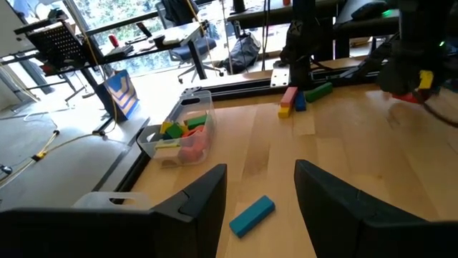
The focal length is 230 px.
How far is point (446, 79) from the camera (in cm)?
37.2
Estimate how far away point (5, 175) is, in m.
2.405
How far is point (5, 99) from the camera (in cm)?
386.1
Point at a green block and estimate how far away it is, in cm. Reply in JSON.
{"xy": [315, 94], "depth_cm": 57.6}
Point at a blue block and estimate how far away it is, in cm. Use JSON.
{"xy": [260, 210], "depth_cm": 36.0}
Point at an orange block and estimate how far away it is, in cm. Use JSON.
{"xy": [287, 101], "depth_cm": 55.9}
